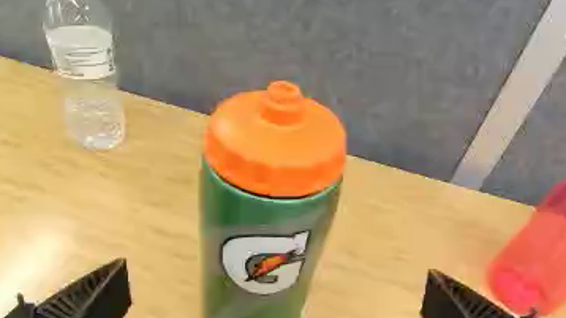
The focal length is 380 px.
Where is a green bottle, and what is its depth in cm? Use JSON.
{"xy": [272, 165], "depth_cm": 16.2}
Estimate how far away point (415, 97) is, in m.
0.477
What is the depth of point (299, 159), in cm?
16.4
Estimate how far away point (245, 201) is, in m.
0.173
